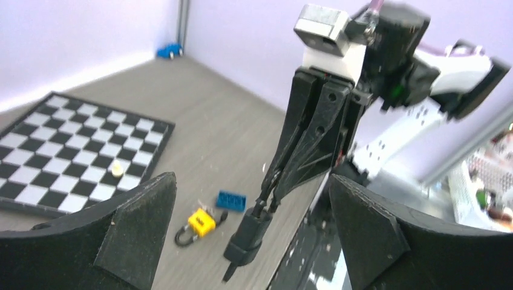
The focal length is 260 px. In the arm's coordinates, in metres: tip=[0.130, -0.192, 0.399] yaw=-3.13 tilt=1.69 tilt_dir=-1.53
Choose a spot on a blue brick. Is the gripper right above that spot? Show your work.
Blue brick: pixel (231, 201)
Spot straight below the gripper: below the image
Error right in the image: about 0.053 m
Error up in the image: about 0.244 m
Image right, in the arm's axes = (cos(yaw), sin(yaw)) = (cos(-3.13), sin(-3.13)) = (-1.000, -0.012)
Image up, in the arm's axes = (-sin(yaw), cos(yaw)) = (0.012, -1.000)
Move = error right * image right + error up * image up = 0.053 * (-1.000, -0.012) + 0.244 * (0.012, -1.000) = (-0.050, -0.245) m
Target = tip + move = (0.130, -0.192) + (-0.050, -0.245) = (0.080, -0.437) m
Distance to move = sqrt((-0.050)^2 + (-0.245)^2) = 0.250 m
Lined up (within 0.02 m)? 0.250 >= 0.02, so no
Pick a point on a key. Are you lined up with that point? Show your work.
Key: pixel (248, 232)
Spot straight below the gripper: below the image
Error right in the image: about 0.025 m
Error up in the image: about 0.027 m
Image right, in the arm's axes = (cos(yaw), sin(yaw)) = (cos(-3.13), sin(-3.13)) = (-1.000, -0.012)
Image up, in the arm's axes = (-sin(yaw), cos(yaw)) = (0.012, -1.000)
Move = error right * image right + error up * image up = 0.025 * (-1.000, -0.012) + 0.027 * (0.012, -1.000) = (-0.025, -0.027) m
Target = tip + move = (0.130, -0.192) + (-0.025, -0.027) = (0.105, -0.219) m
Distance to move = sqrt((-0.025)^2 + (-0.027)^2) = 0.037 m
Lined up (within 0.02 m)? 0.037 >= 0.02, so no
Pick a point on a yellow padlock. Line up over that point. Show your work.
Yellow padlock: pixel (200, 222)
Spot straight below the gripper: below the image
Error right in the image: about -0.008 m
Error up in the image: about 0.180 m
Image right, in the arm's axes = (cos(yaw), sin(yaw)) = (cos(-3.13), sin(-3.13)) = (-1.000, -0.012)
Image up, in the arm's axes = (-sin(yaw), cos(yaw)) = (0.012, -1.000)
Move = error right * image right + error up * image up = -0.008 * (-1.000, -0.012) + 0.180 * (0.012, -1.000) = (0.010, -0.180) m
Target = tip + move = (0.130, -0.192) + (0.010, -0.180) = (0.140, -0.372) m
Distance to move = sqrt(0.010^2 + (-0.180)^2) = 0.180 m
Already lined up (within 0.02 m)? 0.180 >= 0.02, so no
